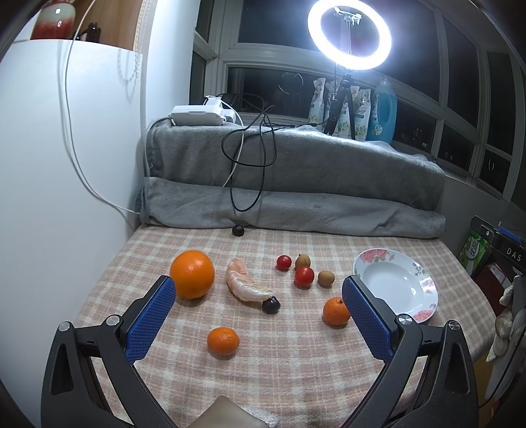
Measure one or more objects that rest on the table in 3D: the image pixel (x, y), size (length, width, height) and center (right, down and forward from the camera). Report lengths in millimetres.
large orange fruit: [221, 341], [34, 29, 30], [-43, 147, 193] mm
dark round fruit: [272, 306], [22, 15, 15], [12, 126, 255] mm
peeled pomelo segment: [241, 284], [92, 43, 27], [-29, 100, 283] mm
red cherry tomato: [304, 276], [29, 21, 26], [63, 101, 297] mm
red cherry tomato: [283, 262], [21, 18, 18], [34, 84, 330] mm

